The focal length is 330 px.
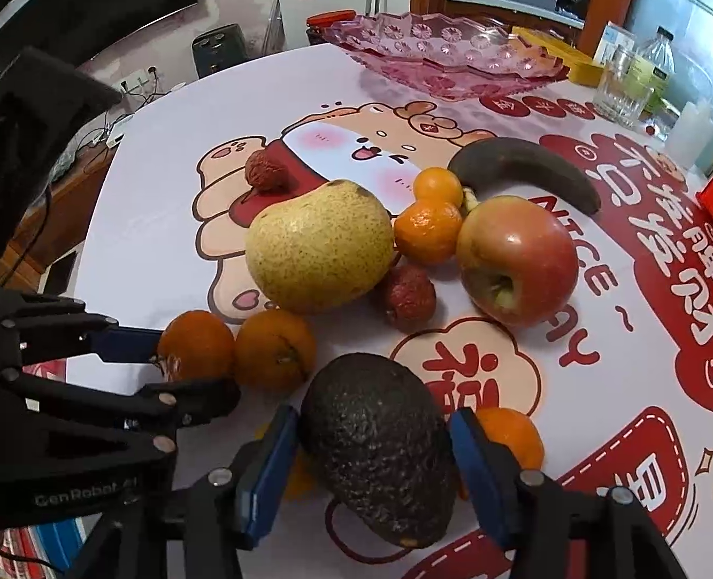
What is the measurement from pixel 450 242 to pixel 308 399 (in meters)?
0.107

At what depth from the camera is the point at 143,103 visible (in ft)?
3.997

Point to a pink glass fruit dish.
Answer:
(444, 54)

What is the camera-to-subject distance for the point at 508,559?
10.6 centimetres

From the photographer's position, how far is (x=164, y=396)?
106mm

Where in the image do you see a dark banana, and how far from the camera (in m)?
[529,166], 0.217 m

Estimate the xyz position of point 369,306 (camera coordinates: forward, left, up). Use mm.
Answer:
(181, -7, -9)

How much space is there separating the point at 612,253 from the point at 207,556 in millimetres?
286

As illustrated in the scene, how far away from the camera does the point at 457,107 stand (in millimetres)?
298

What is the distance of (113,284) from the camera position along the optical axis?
0.206 metres

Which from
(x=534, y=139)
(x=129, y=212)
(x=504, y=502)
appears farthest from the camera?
(x=534, y=139)

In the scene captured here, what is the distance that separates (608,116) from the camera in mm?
323

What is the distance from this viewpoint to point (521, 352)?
6.39 inches

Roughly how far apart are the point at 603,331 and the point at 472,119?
23.5 cm

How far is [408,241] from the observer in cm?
17.4

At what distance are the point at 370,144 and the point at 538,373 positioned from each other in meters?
0.218

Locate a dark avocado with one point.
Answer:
(380, 441)

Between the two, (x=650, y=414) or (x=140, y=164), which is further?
(x=140, y=164)

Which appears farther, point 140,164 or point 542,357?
point 140,164

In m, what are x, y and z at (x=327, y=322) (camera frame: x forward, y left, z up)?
(0.178, 0.016, -0.018)
